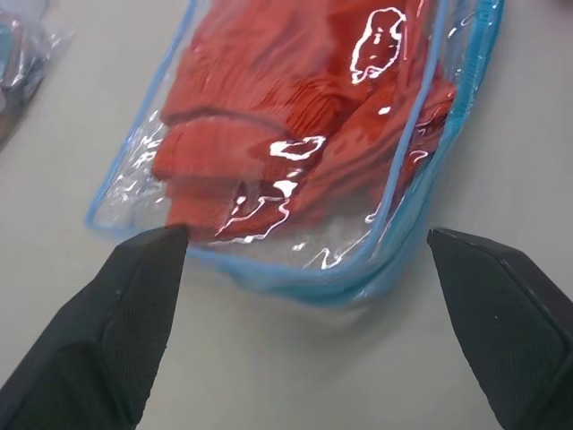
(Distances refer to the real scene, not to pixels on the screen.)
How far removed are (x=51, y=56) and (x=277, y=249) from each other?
1.416 feet

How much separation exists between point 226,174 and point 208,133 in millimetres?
25

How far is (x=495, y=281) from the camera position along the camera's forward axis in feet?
0.232

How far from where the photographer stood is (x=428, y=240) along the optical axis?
4.04 inches

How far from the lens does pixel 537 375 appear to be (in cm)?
6.1

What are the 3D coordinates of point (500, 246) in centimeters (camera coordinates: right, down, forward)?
(4.7, 0.7, 7.6)

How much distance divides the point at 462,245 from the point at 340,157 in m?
0.061

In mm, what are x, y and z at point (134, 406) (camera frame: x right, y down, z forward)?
(-28, 36, 65)

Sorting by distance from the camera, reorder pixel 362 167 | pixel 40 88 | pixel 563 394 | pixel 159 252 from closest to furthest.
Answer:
pixel 563 394 < pixel 159 252 < pixel 362 167 < pixel 40 88

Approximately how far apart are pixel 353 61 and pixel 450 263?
10.0cm

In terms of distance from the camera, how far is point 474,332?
0.256 ft

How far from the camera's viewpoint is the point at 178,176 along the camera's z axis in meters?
0.168

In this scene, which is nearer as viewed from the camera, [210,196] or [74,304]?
[74,304]

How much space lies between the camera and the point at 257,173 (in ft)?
0.488

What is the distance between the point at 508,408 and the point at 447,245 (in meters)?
0.038

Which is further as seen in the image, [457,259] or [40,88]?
[40,88]

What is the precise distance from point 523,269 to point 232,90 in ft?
0.461

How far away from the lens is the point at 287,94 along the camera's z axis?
0.492 feet

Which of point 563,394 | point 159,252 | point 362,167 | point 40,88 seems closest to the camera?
point 563,394

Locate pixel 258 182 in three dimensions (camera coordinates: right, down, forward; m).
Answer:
(-0.012, -0.014, 0.149)

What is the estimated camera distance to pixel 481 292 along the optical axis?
76mm

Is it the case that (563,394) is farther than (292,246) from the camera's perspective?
No

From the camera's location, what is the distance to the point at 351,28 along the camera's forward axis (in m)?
0.154
